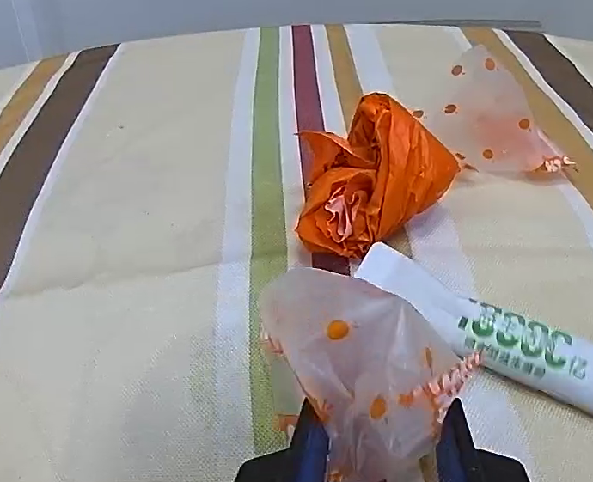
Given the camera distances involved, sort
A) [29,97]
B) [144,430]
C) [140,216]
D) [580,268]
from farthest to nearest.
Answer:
[29,97] → [140,216] → [580,268] → [144,430]

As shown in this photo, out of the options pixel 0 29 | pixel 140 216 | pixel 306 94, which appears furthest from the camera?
pixel 0 29

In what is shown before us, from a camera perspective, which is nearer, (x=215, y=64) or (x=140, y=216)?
(x=140, y=216)

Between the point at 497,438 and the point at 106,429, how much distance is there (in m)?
0.105

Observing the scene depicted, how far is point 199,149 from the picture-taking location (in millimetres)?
224

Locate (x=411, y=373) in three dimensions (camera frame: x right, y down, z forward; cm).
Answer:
(2.3, 2.7, 10.3)

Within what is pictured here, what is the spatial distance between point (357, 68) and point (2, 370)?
221mm

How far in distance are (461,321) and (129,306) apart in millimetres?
102

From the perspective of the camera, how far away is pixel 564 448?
0.118 meters

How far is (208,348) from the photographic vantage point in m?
0.150

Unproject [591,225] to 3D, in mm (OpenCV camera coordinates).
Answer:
(109, -8, 177)

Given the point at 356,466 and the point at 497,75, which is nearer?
the point at 356,466

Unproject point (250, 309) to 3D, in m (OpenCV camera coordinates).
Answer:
(-0.014, 0.020, 0.160)

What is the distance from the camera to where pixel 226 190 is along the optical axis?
0.203 metres

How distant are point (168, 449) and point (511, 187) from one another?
0.507ft

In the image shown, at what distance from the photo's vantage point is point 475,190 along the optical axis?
194 millimetres

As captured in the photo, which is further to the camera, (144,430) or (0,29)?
(0,29)

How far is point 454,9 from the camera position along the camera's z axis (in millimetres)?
576

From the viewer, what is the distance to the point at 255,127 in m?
0.235

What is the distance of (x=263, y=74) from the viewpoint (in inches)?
10.80

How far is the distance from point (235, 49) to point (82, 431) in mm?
238

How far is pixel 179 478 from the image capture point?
12.2cm

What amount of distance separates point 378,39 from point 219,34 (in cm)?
10.1
